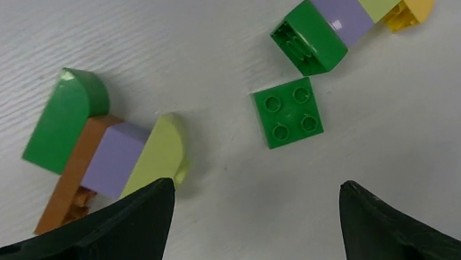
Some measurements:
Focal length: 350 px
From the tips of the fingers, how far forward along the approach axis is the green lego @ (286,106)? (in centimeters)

Something like 5.3 cm.

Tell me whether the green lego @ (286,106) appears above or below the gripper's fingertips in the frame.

In the frame, the green lego @ (286,106) is above the gripper's fingertips.

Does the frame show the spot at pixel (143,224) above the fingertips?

No.

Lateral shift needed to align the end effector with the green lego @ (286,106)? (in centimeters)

1.6 cm to the right, roughly.

